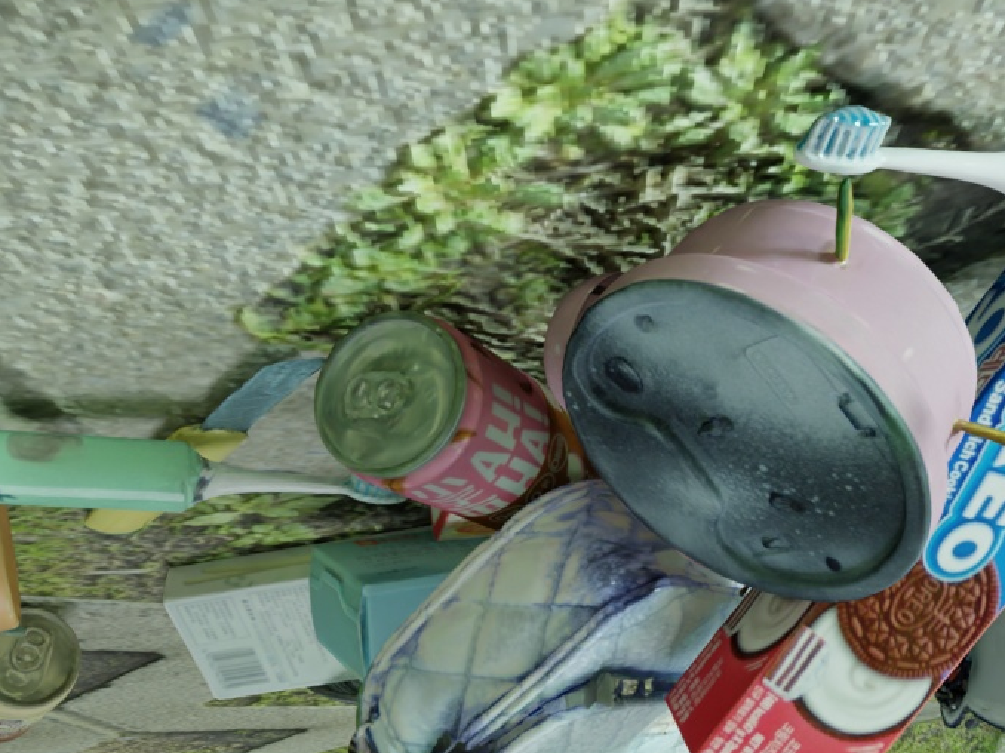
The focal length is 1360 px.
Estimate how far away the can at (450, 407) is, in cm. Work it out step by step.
Opposite edges: (343, 338), (566, 484)
Actual size ≈ 9.7 cm
Apparent size = √((566 − 343)² + (484 − 338)²) = 267 px
Distance = focal length × actual size / apparent size = 1360 × 9.7 / 267 = 49.4 cm
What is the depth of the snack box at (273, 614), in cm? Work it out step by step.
Opposite edges: (171, 623), (437, 580)
Actual size ≈ 14.2 cm
Apparent size = √((437 − 171)² + (623 − 580)²) = 269 px
Distance = focal length × actual size / apparent size = 1360 × 14.2 / 269 = 71.8 cm
